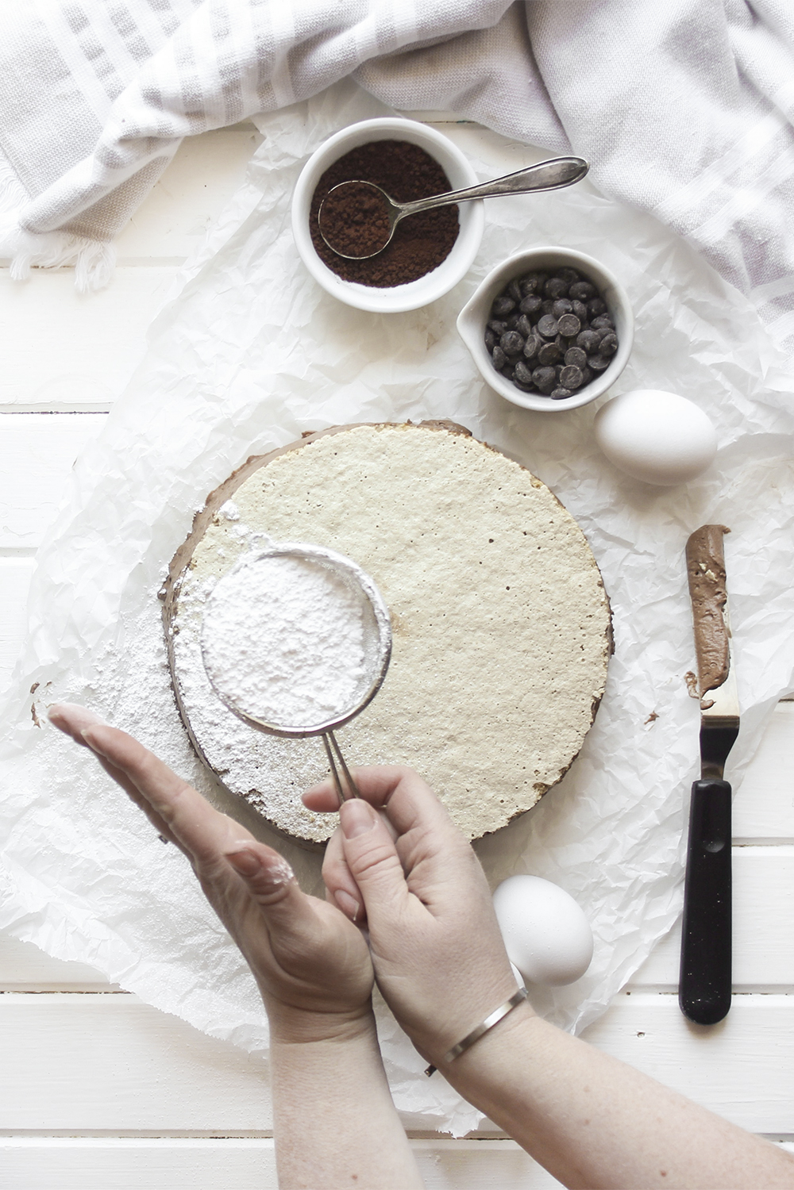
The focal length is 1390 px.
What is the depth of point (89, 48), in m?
0.65
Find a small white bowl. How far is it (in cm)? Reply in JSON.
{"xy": [429, 278], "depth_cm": 65.4}
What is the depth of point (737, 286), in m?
0.67
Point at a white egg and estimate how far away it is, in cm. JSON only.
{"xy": [656, 435], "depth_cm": 63.2}
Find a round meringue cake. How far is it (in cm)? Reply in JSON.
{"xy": [444, 611], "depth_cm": 62.1}
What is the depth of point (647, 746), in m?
0.66
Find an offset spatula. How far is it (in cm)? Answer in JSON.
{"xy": [711, 792], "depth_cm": 64.5}
